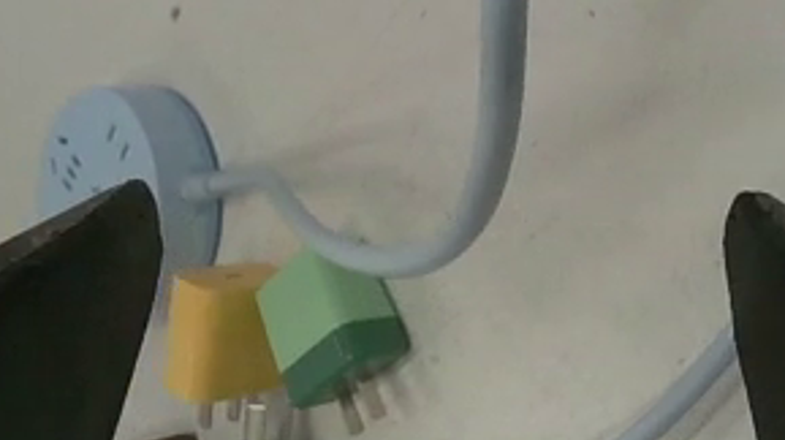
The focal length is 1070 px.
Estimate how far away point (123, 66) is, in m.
0.482
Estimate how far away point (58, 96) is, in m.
0.521
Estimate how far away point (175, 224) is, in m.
0.409
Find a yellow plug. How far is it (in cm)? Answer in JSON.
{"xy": [221, 354], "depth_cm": 37.4}
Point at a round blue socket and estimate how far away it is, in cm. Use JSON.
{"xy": [137, 131], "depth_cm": 42.0}
